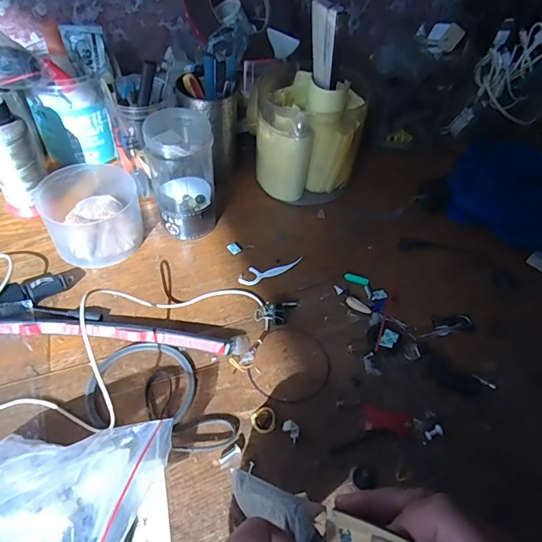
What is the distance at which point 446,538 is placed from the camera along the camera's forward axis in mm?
204

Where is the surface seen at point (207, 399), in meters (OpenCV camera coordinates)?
(-0.052, 0.106, 0.363)

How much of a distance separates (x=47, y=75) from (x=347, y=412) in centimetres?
44.5

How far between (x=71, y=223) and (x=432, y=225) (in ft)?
1.287

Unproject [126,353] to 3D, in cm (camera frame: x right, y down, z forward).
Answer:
(-12.8, 7.3, 38.7)

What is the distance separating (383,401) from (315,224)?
0.224 m

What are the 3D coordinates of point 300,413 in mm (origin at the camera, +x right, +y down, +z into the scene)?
(24, 117, 358)

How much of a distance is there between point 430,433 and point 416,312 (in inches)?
4.89

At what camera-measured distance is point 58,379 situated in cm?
36.8

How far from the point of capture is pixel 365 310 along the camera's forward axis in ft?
1.397

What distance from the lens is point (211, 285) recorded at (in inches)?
17.57

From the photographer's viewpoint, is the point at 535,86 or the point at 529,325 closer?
the point at 529,325

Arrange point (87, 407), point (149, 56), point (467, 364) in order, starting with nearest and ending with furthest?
point (87, 407), point (467, 364), point (149, 56)

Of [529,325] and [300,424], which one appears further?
[529,325]

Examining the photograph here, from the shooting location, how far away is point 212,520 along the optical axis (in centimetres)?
30.3

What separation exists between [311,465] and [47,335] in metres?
0.255

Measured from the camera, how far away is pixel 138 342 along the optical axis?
1.272ft

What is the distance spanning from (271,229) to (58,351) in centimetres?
25.2

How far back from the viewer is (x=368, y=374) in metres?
0.377

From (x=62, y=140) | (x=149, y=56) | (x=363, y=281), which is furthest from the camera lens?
(x=149, y=56)

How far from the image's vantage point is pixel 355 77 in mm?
496

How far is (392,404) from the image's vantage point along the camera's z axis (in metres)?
0.364

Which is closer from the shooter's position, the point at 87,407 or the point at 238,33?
the point at 87,407
